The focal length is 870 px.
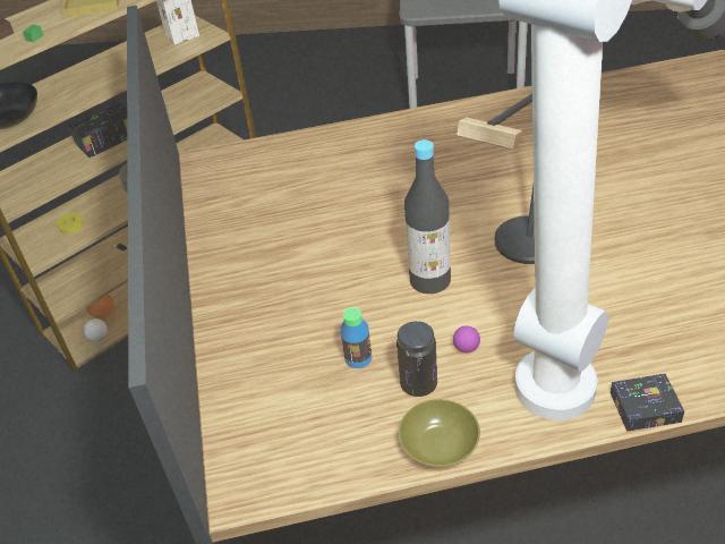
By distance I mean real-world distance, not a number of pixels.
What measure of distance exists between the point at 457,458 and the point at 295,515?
25.5cm

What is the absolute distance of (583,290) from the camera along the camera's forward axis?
3.917ft

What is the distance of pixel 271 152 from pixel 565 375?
0.91 meters

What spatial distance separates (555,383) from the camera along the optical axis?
4.375 feet

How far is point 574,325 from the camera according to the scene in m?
1.24

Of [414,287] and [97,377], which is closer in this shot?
[414,287]

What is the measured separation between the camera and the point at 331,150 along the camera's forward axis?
1.93 m

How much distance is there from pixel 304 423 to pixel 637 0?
0.79m

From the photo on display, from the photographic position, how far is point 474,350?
4.783 ft

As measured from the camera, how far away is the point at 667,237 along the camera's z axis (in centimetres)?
163.4

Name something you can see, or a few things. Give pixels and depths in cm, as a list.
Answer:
- bowl [438,433]: 135.4 cm
- bottle [356,339]: 141.9 cm
- ball [466,339]: 144.1 cm

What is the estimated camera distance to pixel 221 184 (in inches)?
73.89

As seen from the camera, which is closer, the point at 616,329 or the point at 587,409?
the point at 587,409

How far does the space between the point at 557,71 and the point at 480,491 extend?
4.606 feet

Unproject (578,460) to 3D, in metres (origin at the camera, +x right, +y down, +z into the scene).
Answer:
(0.530, 0.464, 2.142)

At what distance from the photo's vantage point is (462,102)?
2.02 meters

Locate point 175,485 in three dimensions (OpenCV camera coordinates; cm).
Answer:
(-25.0, 28.5, 116.1)

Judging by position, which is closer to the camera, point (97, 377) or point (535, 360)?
point (535, 360)
